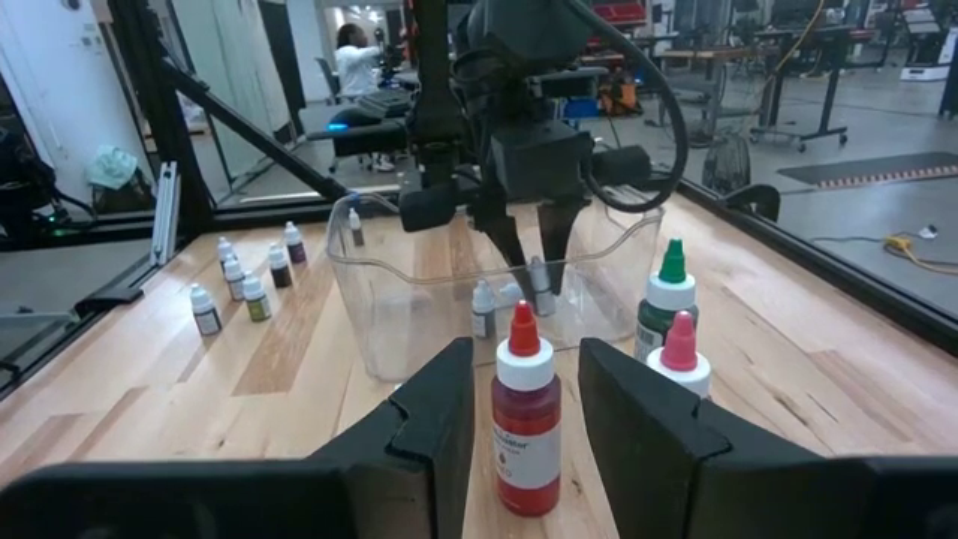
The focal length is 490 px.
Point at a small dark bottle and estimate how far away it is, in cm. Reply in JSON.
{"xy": [280, 271], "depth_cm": 52.9}
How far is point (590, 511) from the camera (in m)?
0.263
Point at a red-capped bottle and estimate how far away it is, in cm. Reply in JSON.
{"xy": [527, 387], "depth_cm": 22.2}
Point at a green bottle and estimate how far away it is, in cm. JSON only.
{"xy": [669, 292], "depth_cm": 28.3}
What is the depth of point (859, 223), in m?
2.316
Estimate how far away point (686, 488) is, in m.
0.061
